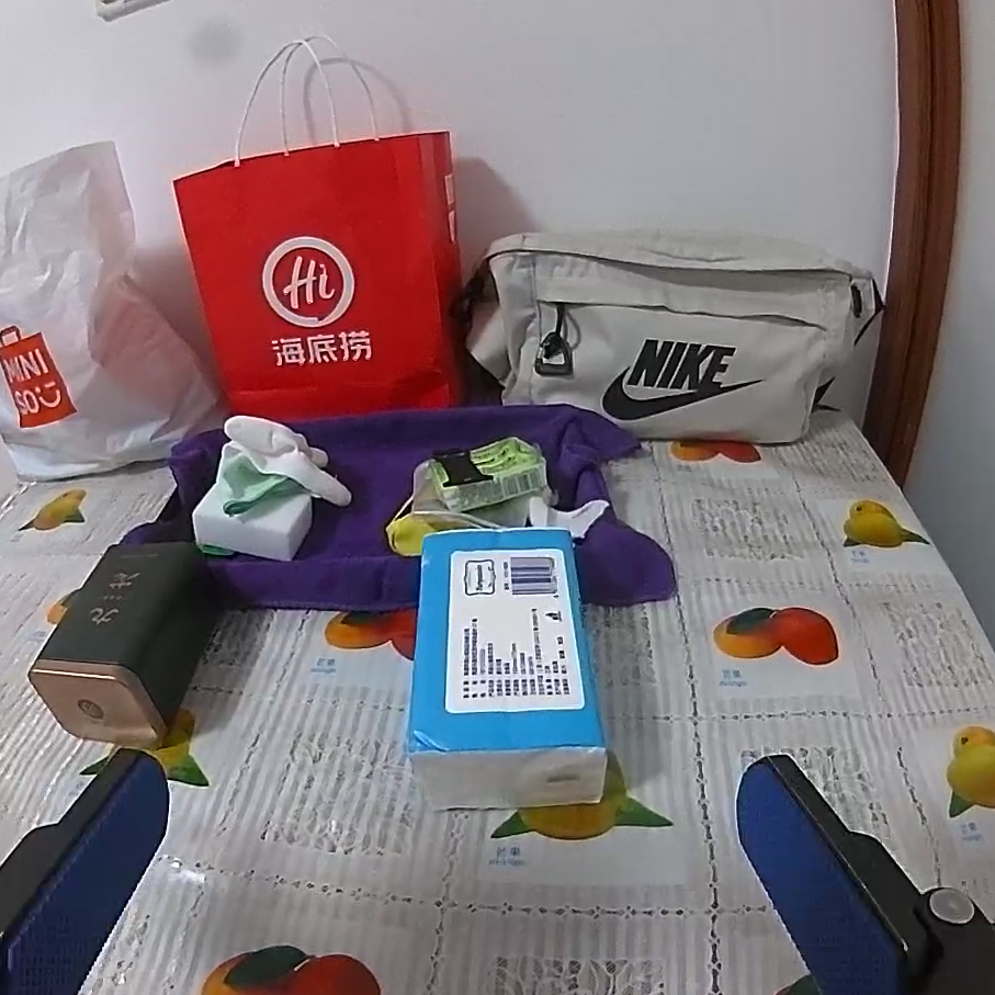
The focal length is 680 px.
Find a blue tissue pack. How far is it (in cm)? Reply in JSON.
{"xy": [504, 700], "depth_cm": 30.6}
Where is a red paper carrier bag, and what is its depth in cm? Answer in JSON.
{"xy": [327, 249], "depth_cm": 52.6}
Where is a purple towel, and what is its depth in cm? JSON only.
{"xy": [345, 566], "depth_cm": 42.6}
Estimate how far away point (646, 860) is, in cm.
29.1
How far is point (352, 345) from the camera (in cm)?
58.0
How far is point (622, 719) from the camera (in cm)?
36.0
